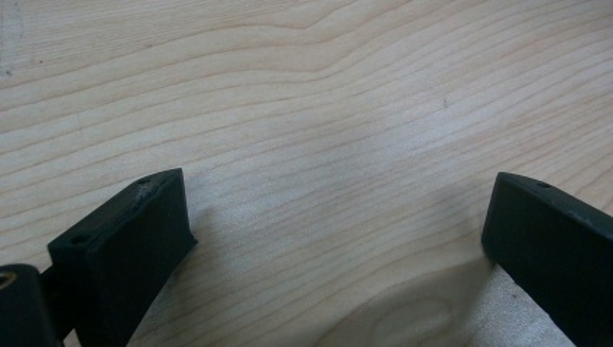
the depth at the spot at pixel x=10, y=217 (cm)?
10.0 cm or so.

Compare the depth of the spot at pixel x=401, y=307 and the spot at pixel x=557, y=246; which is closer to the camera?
The spot at pixel x=557, y=246.

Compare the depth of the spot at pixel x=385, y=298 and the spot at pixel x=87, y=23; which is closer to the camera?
That would be the spot at pixel x=385, y=298.

